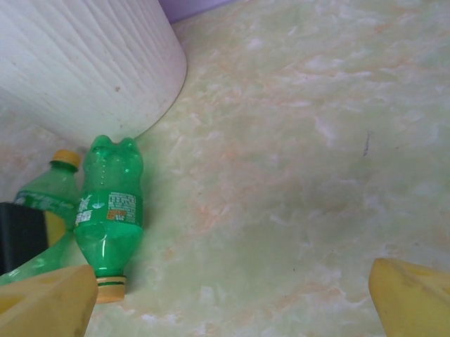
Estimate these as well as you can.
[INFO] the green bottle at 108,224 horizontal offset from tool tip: left 0.11 meters
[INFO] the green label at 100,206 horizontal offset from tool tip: left 0.12 meters
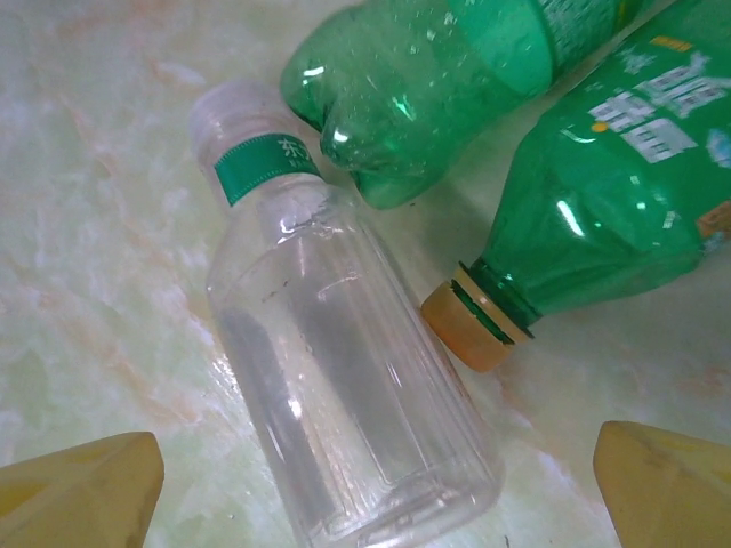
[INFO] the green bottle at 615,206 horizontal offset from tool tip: right 0.06 meters
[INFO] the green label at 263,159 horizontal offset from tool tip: left 0.04 meters
